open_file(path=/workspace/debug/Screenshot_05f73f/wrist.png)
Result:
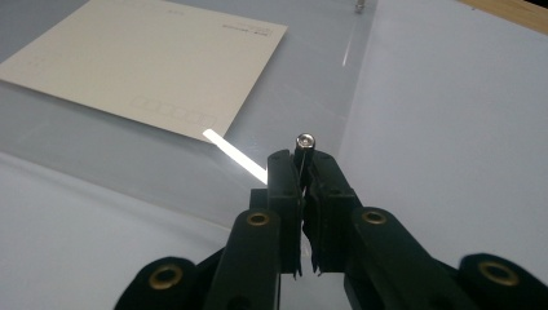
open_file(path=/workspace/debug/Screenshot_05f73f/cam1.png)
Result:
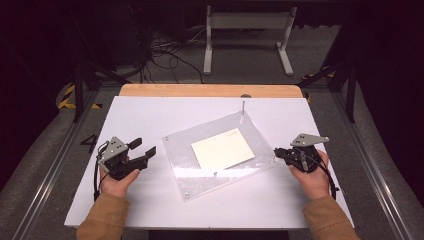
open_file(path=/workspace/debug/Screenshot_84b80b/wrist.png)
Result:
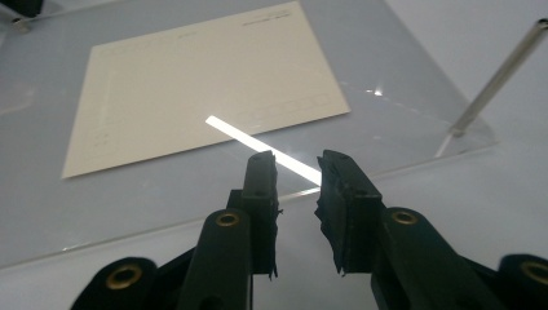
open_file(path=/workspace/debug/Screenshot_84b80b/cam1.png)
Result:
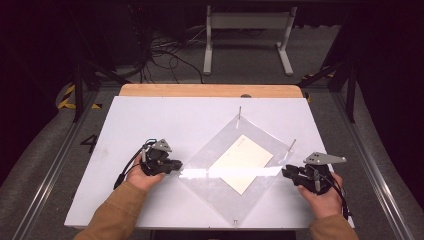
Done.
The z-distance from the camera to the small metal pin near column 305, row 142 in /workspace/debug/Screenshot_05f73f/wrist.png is 9.6 centimeters.
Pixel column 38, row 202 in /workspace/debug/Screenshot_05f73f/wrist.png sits 15.4 centimeters from the camera.
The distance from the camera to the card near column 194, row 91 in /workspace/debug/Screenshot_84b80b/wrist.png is 20.5 centimeters.
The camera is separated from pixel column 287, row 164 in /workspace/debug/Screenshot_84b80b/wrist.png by 16.7 centimeters.
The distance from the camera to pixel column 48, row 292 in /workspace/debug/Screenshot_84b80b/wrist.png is 14.2 centimeters.
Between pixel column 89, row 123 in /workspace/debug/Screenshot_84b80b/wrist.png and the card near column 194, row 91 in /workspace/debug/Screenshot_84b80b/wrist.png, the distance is 7.7 centimeters.
